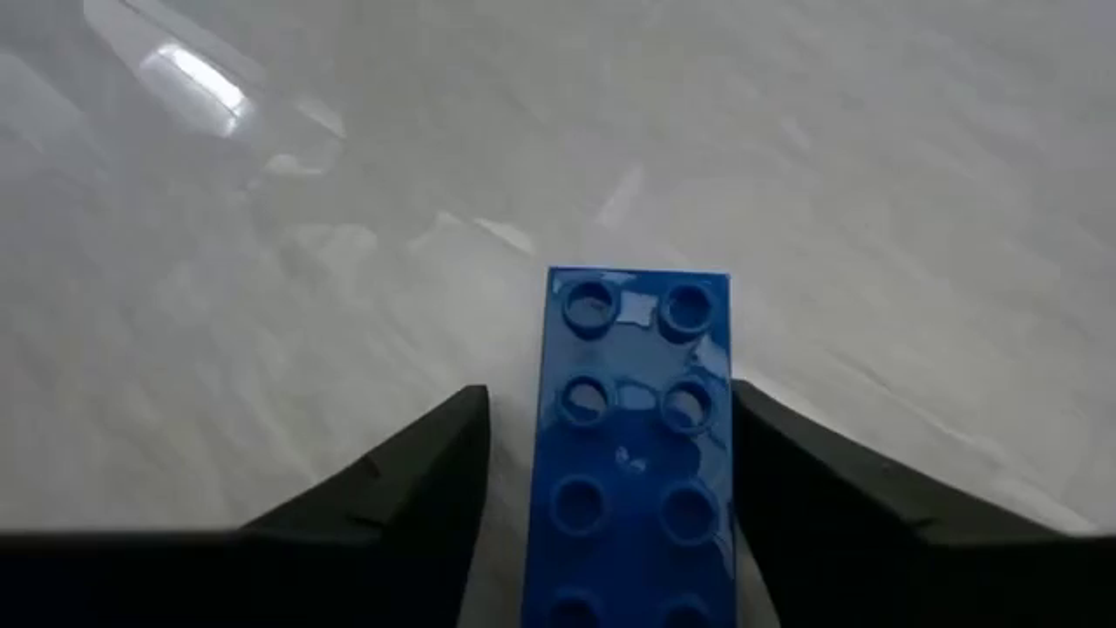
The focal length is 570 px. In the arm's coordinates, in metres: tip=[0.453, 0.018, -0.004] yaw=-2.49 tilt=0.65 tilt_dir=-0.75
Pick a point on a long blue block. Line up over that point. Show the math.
Long blue block: at (632, 435)
Spot straight below the gripper: (613, 411)
Error right in the image ≈ 0.004 m
Error up in the image ≈ -0.007 m
Image right, in the arm's axes = (cos(yaw), sin(yaw)) = (cos(-2.49), sin(-2.49)) = (-0.795, -0.606)
Image up, in the arm's axes = (-sin(yaw), cos(yaw)) = (0.606, -0.795)
Move = error right * image right + error up * image up = 0.004 * (-0.795, -0.606) + (-0.007) * (0.606, -0.795) = (-0.007, 0.003) m
Goal = tip + move = (0.453, 0.018) + (-0.007, 0.003) = (0.446, 0.021) m
Distance to move = sqrt((-0.007)^2 + 0.003^2) = 0.008 m
Already lined up (within 0.02 m)? 0.008 < 0.02, so yes
